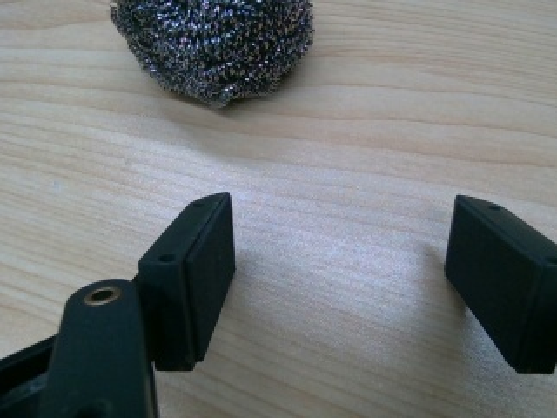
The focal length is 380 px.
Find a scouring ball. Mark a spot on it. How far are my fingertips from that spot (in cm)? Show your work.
Where the fingertips would meet: pixel (340, 230), depth ≈ 11.2 cm
Scouring ball: pixel (218, 47), depth ≈ 11.2 cm
Forward = object depth - fingertip depth = 11.2 - 11.2 = 0.0 cm
Right of the fingertips ≈ -3.6 cm
Down from the fingertips ≈ -5.4 cm
Total distance = √(forward² + right² + down²) = √(0.0² + (-3.6)² + (-5.4)²) = 6.5 cm
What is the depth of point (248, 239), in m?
0.11
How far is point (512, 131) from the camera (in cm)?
13.4
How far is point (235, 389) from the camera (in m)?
0.09
